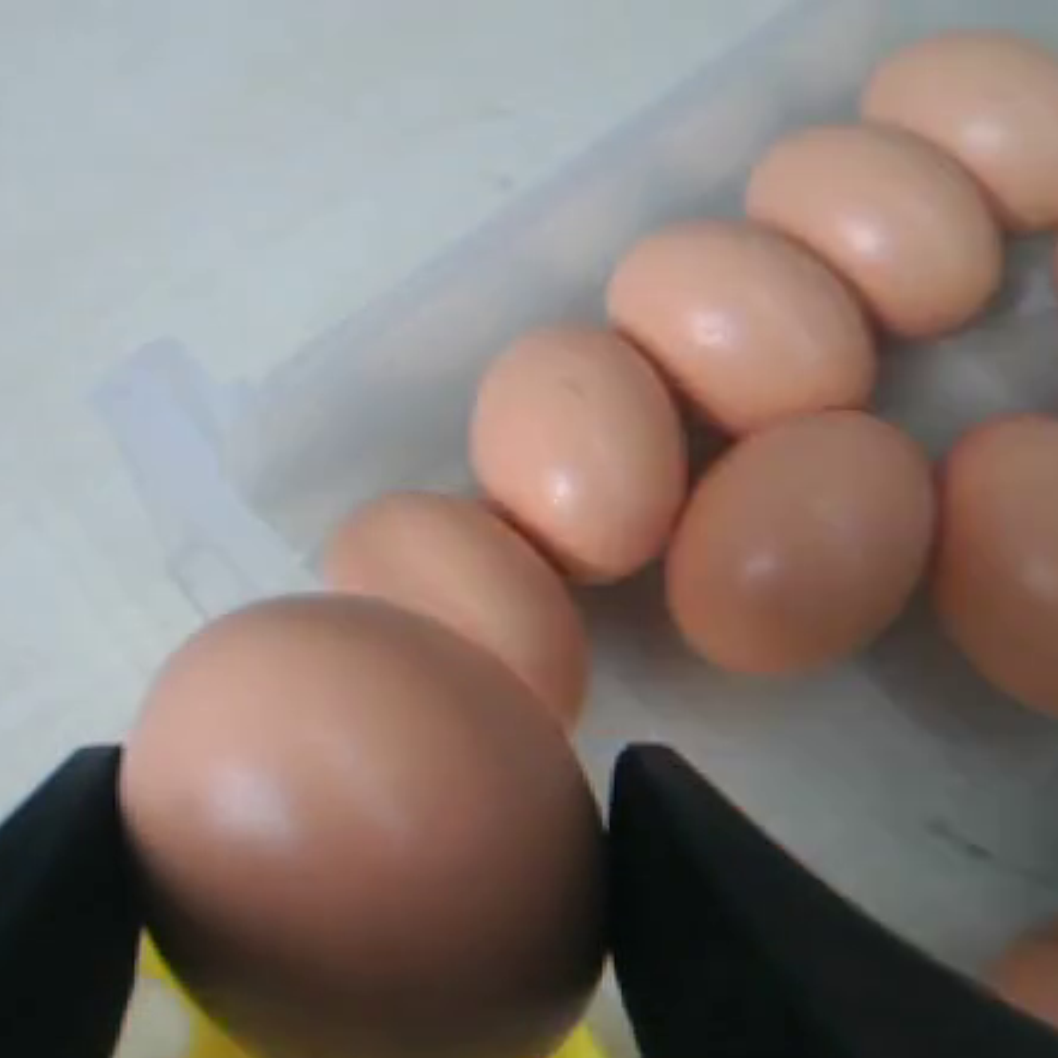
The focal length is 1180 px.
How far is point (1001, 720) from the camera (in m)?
0.239
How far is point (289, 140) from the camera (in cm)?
32.6
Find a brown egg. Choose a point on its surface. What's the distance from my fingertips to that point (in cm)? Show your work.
Where the fingertips would meet: pixel (374, 837), depth ≈ 12.0 cm
Brown egg: pixel (365, 826), depth ≈ 9.8 cm
Forward = object depth - fingertip depth = 9.8 - 12.0 = -2.2 cm
Right of the fingertips ≈ -0.1 cm
Down from the fingertips ≈ -0.7 cm
Total distance = √(forward² + right² + down²) = √((-2.2)² + (-0.1)² + (-0.7)²) = 2.3 cm
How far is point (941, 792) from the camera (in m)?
0.233
